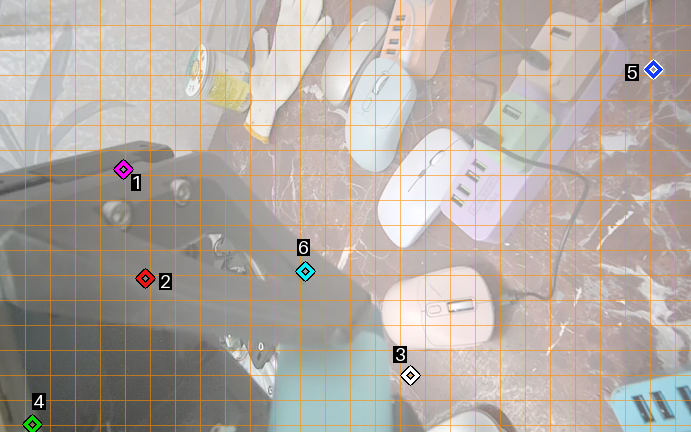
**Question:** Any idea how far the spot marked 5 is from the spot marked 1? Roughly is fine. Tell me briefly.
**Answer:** They're about 0.32 m apart.

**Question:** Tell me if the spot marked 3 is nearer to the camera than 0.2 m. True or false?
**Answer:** False.

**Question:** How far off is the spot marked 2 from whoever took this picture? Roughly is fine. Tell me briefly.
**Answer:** Approximately 0.08 m.

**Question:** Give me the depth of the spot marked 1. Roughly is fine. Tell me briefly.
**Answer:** It's 0.11 m away.

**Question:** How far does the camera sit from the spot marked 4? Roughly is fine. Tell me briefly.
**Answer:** 0.11 m, roughly.

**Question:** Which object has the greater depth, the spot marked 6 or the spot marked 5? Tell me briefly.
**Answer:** That would be the spot marked 5.

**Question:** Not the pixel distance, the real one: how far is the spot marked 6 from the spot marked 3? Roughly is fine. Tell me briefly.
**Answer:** Just about 0.32 m.

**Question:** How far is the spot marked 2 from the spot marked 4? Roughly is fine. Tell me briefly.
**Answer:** 0.06 m

